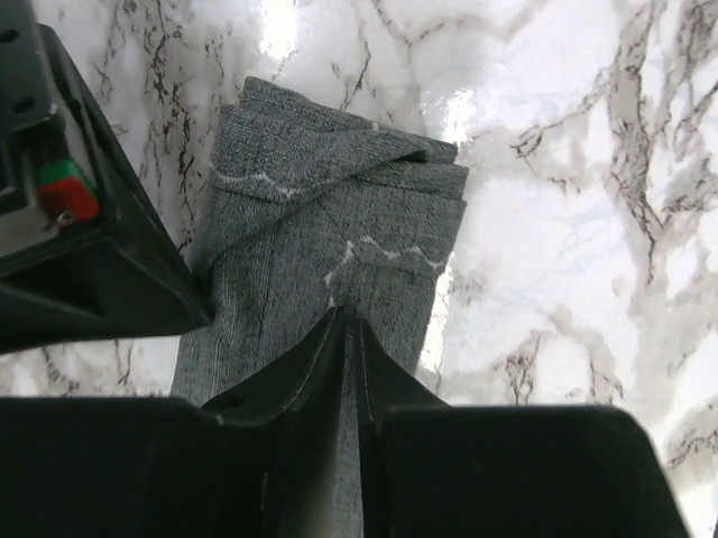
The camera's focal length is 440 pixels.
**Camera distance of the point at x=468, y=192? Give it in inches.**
Looks like 6.7 inches.

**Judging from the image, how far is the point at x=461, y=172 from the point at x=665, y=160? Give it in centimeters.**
Around 9.3 centimeters, point to point.

